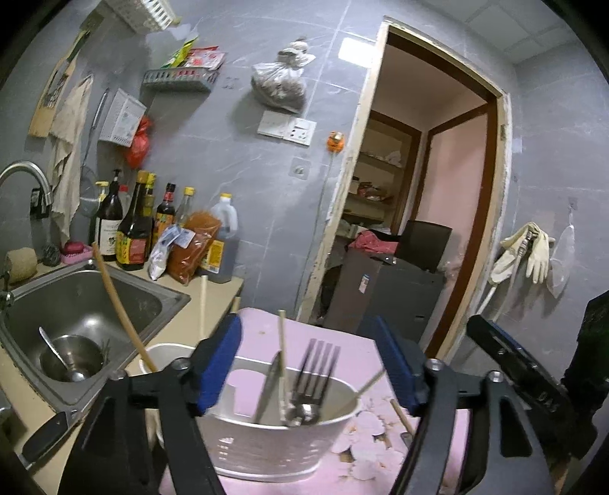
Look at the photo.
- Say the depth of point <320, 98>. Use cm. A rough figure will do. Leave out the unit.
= 64
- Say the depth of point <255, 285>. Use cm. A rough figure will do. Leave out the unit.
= 76
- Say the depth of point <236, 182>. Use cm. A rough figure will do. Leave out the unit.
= 68
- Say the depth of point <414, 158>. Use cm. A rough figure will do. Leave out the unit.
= 187
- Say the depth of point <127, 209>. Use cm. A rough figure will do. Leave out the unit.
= 56
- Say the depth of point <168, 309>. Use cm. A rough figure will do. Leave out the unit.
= 42
